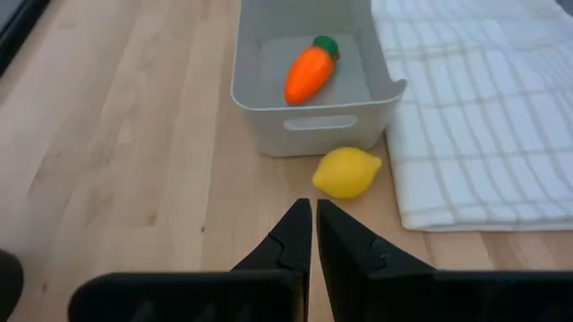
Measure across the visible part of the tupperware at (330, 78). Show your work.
True size ≈ 13.9 cm
Opposite edges: (232, 78), (390, 78)
Size in the image = 390 - 232 = 158 px
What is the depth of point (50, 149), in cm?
31.3
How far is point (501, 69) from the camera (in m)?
0.30
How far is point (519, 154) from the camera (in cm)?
25.7
